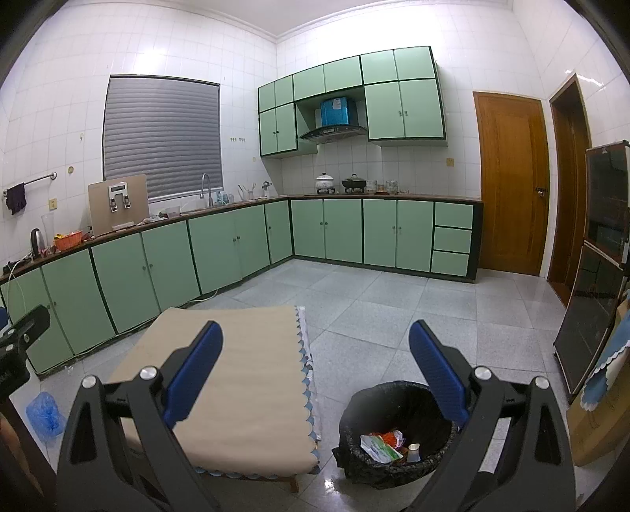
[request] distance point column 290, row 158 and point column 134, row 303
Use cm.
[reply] The distance is about 277.9 cm.
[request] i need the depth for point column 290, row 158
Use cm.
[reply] Maybe 330.4 cm.
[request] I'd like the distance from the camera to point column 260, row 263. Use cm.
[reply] Depth: 259.7 cm.
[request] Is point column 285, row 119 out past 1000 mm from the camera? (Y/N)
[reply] Y
